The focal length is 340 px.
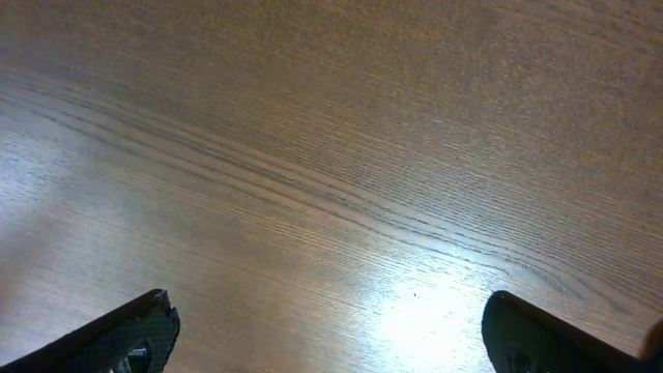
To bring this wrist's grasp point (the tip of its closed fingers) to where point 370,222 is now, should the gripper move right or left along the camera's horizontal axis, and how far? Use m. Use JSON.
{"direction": "right", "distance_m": 0.032}

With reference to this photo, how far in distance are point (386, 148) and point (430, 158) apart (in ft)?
0.103

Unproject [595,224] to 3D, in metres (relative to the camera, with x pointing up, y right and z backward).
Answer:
(-0.028, 0.195, -0.243)

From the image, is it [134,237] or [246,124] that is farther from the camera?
[134,237]

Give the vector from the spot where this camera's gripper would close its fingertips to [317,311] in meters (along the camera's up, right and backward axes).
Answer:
(-0.074, -0.009, -0.195)

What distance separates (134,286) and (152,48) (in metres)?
0.205

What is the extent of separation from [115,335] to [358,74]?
0.198 metres

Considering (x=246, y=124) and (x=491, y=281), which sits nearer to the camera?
(x=246, y=124)

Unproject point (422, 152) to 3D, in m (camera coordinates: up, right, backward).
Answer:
(0.023, 0.066, -0.237)

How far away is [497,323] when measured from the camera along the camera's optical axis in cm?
8.9

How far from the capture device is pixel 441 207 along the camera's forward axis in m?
0.249

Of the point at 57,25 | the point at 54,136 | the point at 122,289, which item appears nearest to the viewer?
the point at 57,25

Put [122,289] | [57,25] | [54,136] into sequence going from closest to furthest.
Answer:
[57,25], [54,136], [122,289]

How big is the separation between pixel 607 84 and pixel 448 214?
0.130 metres

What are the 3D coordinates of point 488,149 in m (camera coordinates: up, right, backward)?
(0.025, 0.111, -0.233)

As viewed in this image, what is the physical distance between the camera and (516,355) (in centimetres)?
8.1

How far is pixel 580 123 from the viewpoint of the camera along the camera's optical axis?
22.2cm

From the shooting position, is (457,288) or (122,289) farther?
(122,289)

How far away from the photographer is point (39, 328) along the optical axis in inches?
12.90

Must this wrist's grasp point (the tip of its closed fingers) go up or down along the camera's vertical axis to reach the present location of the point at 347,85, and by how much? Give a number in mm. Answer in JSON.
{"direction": "up", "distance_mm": 102}

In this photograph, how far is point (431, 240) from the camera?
0.849ft

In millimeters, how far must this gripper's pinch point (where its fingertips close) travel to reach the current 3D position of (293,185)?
165

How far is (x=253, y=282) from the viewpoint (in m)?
0.286

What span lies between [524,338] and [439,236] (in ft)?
0.605

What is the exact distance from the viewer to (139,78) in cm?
23.8

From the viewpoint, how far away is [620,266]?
9.93 inches

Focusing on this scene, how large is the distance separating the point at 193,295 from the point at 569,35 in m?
0.342
